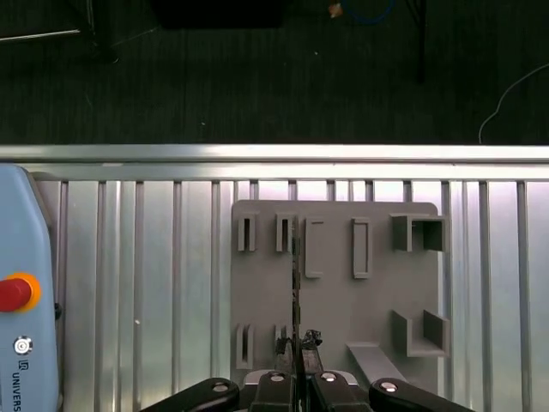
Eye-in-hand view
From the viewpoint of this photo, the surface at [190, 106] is 117.4 centimetres away.
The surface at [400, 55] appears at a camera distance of 118.5 centimetres.
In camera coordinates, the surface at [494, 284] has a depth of 34.6 centimetres.
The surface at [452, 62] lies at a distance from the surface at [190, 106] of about 93.7 centimetres.
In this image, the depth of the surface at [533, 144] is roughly 118.3 centimetres.
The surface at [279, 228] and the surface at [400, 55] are 112.3 centimetres apart.
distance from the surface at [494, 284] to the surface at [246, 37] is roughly 112.6 centimetres
